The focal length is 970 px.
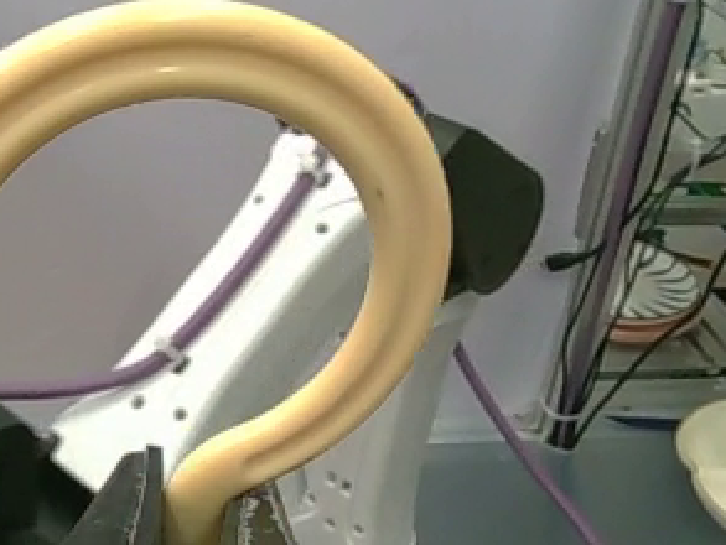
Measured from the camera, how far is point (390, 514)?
1.777 ft

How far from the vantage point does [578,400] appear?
2.997 ft

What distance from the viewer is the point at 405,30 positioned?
0.736 m

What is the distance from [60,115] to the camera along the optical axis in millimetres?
97

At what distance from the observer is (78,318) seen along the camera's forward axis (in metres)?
0.806

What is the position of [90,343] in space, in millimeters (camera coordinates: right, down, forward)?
(-238, 61, 820)

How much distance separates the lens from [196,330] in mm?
377

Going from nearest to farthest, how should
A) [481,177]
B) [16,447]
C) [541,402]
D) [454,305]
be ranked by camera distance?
1. [16,447]
2. [481,177]
3. [454,305]
4. [541,402]

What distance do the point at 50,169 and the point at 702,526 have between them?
0.625 m

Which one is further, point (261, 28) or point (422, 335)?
point (422, 335)

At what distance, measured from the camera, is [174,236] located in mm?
784

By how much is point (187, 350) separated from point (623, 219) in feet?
1.768

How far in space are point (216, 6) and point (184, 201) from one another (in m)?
0.684

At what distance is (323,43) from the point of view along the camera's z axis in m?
0.102

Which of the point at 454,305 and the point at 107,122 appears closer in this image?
the point at 454,305

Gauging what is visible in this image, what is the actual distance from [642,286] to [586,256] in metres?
0.234

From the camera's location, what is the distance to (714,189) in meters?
1.066

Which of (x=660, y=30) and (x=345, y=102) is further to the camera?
(x=660, y=30)

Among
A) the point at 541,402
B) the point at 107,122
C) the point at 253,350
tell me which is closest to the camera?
the point at 253,350

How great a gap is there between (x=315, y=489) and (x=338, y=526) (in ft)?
0.084

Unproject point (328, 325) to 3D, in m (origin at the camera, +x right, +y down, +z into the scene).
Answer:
(-0.015, 0.022, 0.405)

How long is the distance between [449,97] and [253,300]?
0.430 meters

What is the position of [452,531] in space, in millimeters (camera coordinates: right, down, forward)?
(74, 219, 819)
